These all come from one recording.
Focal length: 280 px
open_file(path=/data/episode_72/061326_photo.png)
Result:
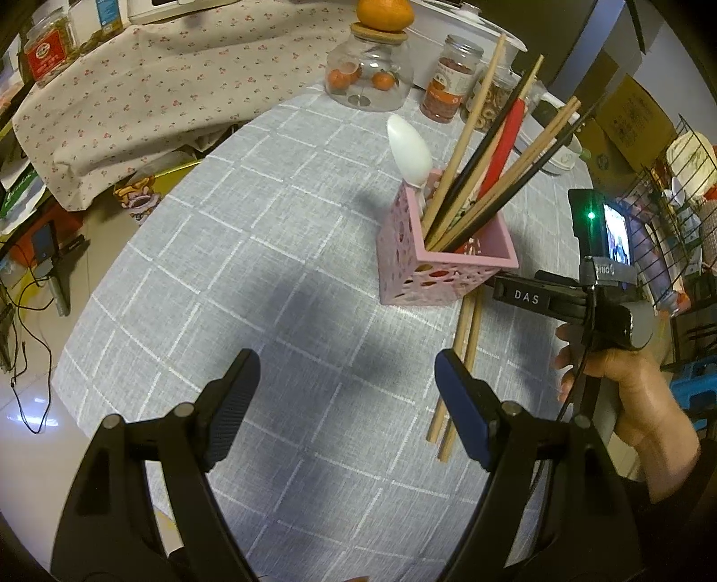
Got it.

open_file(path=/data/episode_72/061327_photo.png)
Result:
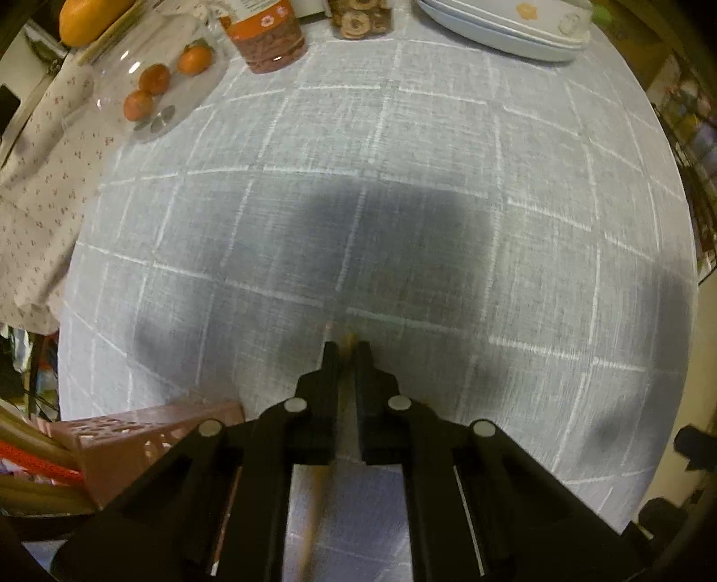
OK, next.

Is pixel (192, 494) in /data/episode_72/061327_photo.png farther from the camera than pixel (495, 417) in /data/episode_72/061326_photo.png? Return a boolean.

false

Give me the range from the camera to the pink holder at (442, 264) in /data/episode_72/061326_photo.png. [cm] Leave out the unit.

15.8

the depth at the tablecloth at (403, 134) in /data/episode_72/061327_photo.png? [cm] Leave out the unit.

13.8

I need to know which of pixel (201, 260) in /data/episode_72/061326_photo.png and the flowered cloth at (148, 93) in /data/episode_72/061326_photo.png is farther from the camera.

flowered cloth at (148, 93) in /data/episode_72/061326_photo.png

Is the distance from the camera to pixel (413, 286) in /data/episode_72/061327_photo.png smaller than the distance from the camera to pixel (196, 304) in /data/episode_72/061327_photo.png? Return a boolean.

true

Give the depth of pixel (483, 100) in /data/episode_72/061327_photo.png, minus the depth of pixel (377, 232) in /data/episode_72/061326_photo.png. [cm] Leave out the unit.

-13.5

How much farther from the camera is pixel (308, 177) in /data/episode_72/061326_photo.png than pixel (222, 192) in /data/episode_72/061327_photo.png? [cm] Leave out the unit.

12.7

